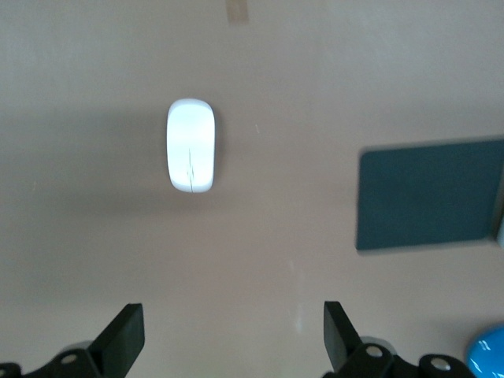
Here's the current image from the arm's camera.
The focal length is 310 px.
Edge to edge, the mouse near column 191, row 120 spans 59mm.
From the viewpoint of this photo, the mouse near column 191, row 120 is 371mm away.
